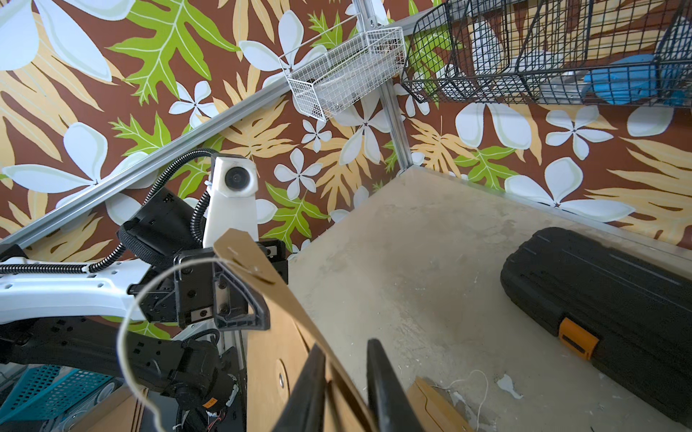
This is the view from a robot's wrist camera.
the orange latch from gripper fingertips - 39.8 cm
remaining TCP advance to the black case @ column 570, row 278 - 22.0 cm
fingertip-to-black case lateral offset - 33.0 cm to the right
